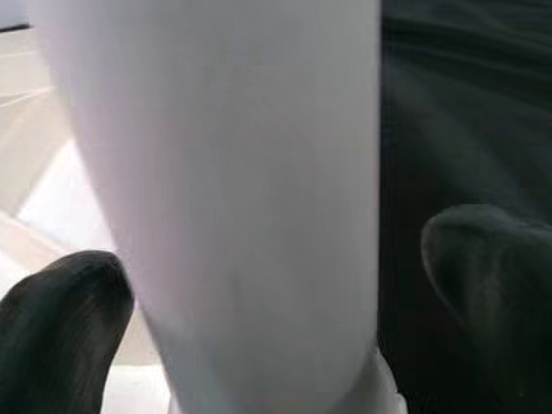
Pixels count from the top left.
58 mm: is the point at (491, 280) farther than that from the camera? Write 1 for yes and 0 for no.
1
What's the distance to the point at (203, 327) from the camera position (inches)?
2.5
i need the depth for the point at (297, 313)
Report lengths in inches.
2.5
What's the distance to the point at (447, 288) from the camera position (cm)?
9.3
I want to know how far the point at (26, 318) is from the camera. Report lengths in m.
0.067
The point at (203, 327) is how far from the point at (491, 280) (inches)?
1.7
